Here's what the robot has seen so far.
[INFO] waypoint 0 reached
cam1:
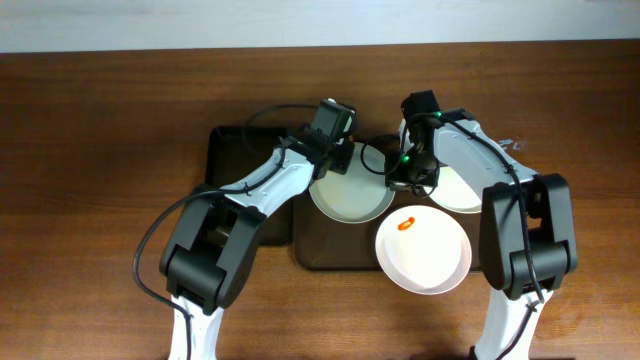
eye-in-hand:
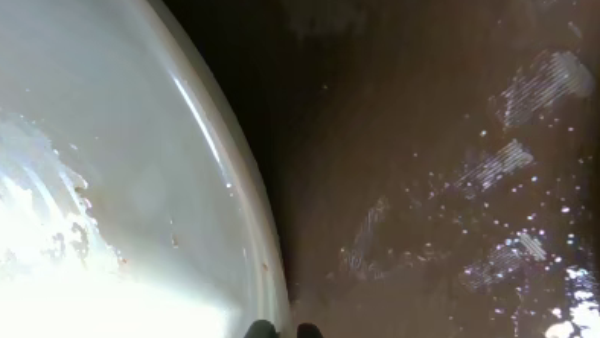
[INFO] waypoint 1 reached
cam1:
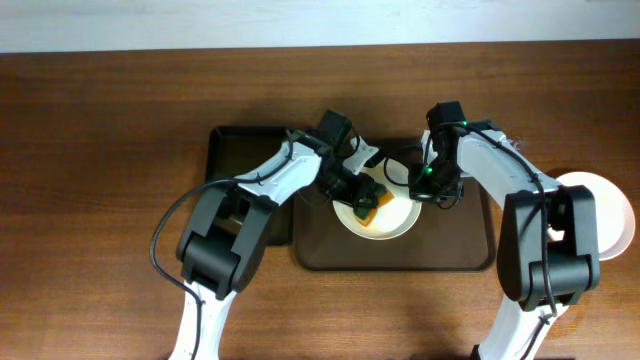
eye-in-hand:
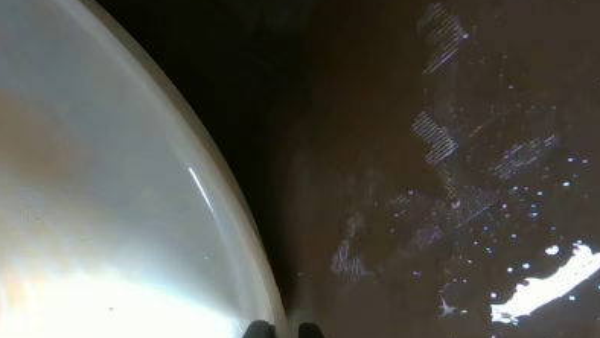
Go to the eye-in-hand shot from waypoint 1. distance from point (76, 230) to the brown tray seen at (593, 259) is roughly 10.2 centimeters
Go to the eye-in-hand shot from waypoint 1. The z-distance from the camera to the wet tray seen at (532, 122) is 8.1 centimeters.
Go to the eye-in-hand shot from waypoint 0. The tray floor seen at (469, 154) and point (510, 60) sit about 1.7 centimeters from each other.
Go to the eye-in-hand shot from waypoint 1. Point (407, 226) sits 9.3 centimeters from the camera.
